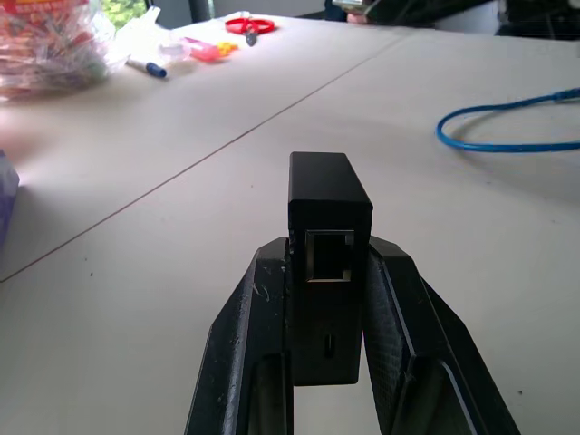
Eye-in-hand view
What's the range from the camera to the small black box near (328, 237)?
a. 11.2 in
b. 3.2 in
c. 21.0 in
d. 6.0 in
b
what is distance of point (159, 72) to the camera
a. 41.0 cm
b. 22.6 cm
a
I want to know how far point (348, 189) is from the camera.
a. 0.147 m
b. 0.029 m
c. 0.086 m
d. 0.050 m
c
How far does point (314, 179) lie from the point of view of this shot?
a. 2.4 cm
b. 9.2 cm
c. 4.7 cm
b
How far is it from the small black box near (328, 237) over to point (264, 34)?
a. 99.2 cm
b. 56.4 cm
b
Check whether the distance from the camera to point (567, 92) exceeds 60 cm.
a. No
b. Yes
a
